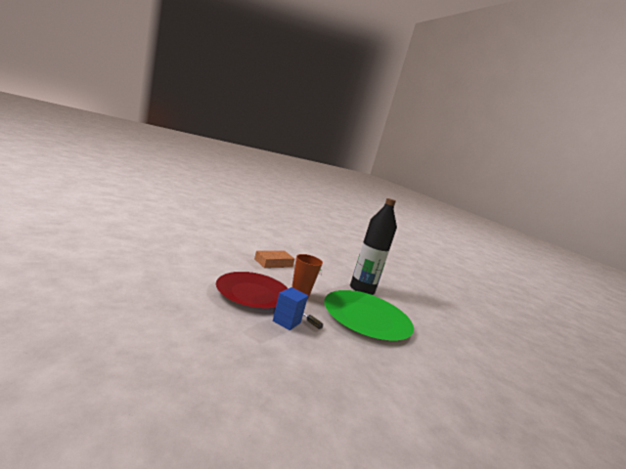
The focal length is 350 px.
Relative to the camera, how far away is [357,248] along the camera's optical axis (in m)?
1.613

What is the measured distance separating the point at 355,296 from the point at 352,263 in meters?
0.334

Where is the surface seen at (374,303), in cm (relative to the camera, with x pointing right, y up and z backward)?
(18.5, -20.9, -106.7)

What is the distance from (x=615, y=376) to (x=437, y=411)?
0.736 metres

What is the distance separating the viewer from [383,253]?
1.100 meters

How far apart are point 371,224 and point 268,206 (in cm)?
96.3

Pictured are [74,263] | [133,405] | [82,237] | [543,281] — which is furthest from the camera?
[543,281]

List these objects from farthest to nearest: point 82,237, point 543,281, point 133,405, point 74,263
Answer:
1. point 543,281
2. point 82,237
3. point 74,263
4. point 133,405

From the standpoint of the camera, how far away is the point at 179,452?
1.549 ft

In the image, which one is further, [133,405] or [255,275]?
[255,275]

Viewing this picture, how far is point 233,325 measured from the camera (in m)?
0.783

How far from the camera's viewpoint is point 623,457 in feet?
2.280

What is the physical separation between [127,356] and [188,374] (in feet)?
0.367

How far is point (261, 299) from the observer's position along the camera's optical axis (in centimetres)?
92.2

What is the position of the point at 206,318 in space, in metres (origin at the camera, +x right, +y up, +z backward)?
(-0.237, -0.186, -0.786)

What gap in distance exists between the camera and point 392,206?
3.560 ft

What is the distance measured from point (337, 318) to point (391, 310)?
217 millimetres

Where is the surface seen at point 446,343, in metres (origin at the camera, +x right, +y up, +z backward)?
(0.364, -0.297, -0.960)

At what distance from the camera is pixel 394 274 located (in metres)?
1.405

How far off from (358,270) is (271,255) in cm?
28.8

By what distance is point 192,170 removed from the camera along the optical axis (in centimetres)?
238.7

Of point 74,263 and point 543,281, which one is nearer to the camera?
point 74,263
